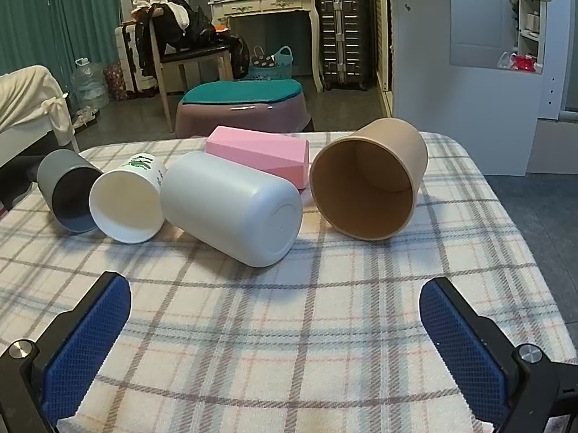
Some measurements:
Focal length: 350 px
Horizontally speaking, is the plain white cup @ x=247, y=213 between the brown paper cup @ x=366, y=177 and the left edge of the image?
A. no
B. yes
B.
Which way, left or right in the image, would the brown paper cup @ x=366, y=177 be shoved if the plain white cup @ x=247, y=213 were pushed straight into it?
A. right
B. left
A.
